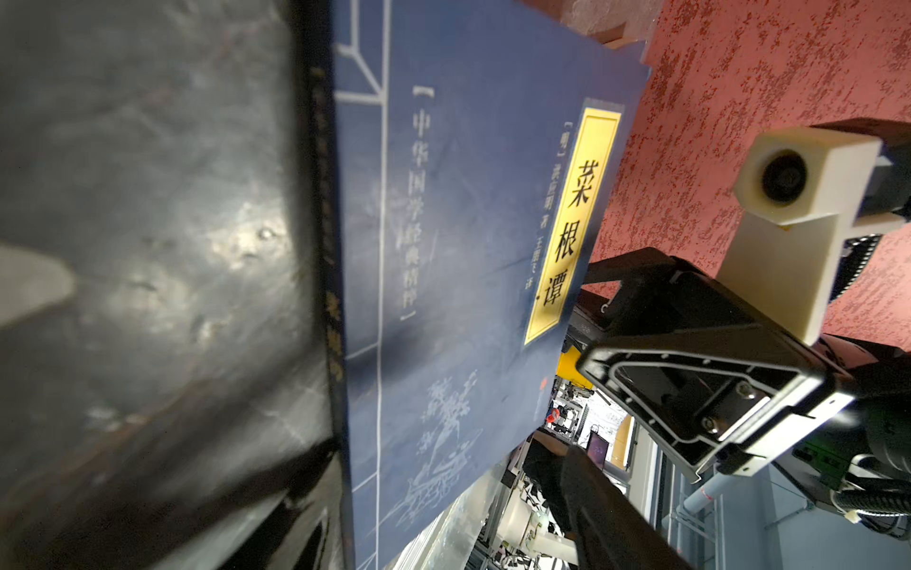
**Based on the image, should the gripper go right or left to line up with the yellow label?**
right

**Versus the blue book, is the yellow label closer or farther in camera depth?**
farther

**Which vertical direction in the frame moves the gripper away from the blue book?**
down

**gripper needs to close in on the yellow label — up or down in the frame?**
up

